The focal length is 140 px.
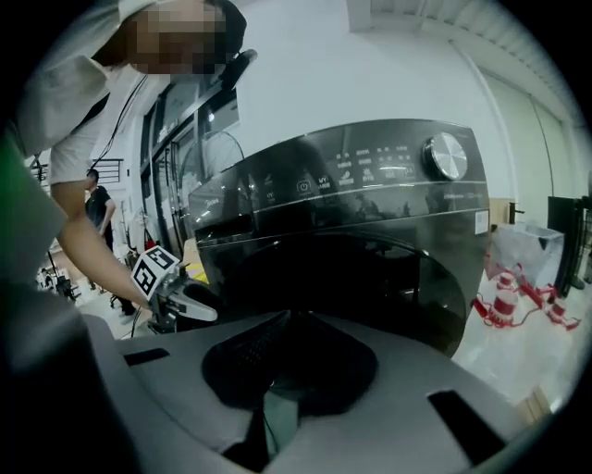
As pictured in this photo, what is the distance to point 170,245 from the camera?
7.434ft

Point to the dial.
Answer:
(447, 154)

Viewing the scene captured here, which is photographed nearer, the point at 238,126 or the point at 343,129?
the point at 343,129

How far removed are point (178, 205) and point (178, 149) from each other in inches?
40.12

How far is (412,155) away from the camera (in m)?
0.135

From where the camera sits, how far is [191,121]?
1.533 metres

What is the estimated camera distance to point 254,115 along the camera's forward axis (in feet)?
3.168

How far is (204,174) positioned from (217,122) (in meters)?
0.795

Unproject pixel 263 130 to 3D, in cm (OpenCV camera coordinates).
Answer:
(-28.3, -87.3, 98.4)

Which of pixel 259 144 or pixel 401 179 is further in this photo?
pixel 259 144

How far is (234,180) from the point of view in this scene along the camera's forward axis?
232 millimetres

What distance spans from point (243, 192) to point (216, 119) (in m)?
2.337

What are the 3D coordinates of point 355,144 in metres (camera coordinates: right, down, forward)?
(0.074, -0.118, 0.154)

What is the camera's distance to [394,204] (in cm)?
15.9

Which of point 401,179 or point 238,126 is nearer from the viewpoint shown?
point 401,179

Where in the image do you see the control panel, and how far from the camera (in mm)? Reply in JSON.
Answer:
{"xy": [370, 170], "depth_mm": 157}

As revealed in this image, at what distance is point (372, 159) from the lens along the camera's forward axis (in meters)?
0.152

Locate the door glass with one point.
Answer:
(370,278)

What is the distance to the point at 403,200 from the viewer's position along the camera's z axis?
0.154 meters

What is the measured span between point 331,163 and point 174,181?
284.7 cm
